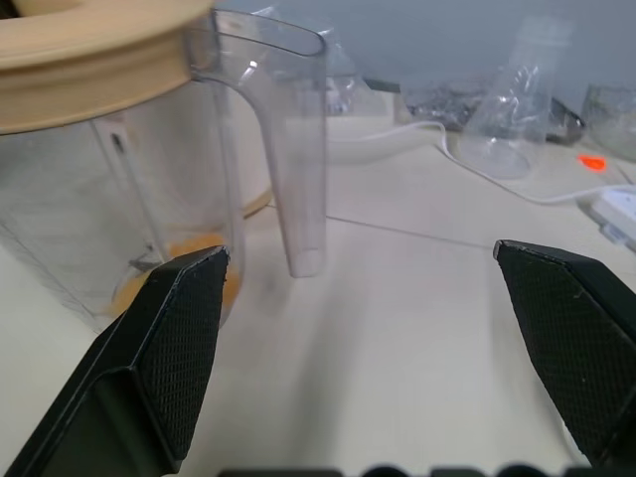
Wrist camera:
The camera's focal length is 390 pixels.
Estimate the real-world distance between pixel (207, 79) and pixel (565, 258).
about 120 mm
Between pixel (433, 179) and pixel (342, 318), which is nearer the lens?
pixel (342, 318)
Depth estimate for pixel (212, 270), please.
about 90 mm
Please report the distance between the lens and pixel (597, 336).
about 65 mm
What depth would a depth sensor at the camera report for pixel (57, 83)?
about 108 mm
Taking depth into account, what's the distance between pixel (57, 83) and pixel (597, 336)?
about 141 mm
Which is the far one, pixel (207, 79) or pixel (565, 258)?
pixel (207, 79)
